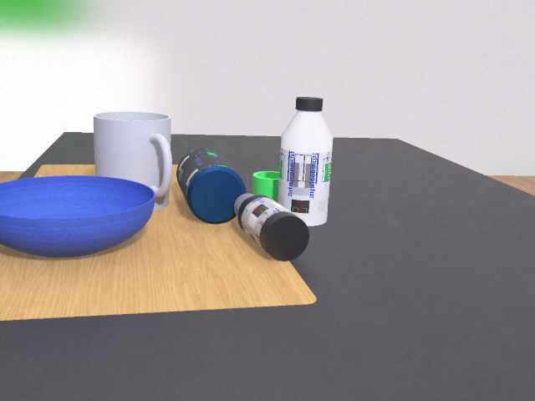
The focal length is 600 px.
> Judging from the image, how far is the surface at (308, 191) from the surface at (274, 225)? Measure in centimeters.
13.0 centimeters.
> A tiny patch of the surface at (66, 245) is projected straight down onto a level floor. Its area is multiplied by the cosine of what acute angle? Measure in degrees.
52°.
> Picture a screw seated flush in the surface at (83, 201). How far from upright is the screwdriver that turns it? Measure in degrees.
51°.
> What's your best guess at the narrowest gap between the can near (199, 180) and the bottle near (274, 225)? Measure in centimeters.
0.5 centimeters.
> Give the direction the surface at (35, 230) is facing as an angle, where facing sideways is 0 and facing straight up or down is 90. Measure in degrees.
9°.
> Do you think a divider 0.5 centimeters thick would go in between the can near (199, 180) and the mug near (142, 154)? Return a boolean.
True
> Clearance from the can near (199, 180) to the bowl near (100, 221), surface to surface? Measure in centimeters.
4.8 centimeters.
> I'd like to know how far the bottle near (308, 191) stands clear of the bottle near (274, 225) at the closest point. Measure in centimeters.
3.2 centimeters.
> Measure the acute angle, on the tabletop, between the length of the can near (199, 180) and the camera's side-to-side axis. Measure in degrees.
76°.
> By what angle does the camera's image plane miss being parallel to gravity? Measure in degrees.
15°.
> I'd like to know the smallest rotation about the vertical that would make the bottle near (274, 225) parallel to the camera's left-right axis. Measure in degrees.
69°.
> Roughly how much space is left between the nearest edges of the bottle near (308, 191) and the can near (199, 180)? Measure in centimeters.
4.2 centimeters.
